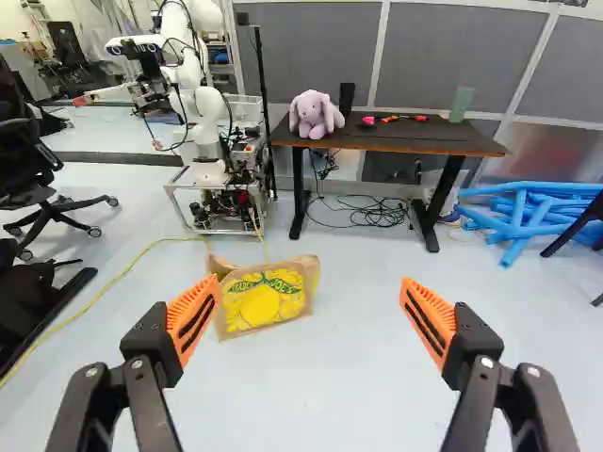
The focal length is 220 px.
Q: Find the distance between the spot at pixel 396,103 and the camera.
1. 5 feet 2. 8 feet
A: 1.
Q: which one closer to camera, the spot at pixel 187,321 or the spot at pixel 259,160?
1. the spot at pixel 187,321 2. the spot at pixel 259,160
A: 1.
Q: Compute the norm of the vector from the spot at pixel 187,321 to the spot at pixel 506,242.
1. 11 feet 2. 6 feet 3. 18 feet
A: 2.
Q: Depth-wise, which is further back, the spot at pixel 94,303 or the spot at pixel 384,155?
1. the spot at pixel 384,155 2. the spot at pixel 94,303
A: 1.
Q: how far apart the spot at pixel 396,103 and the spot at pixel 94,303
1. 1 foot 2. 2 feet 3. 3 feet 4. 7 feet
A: 4.
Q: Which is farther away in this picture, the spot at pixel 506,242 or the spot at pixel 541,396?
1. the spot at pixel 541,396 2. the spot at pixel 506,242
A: 2.
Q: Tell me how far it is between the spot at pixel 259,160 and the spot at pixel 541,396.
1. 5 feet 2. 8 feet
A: 1.
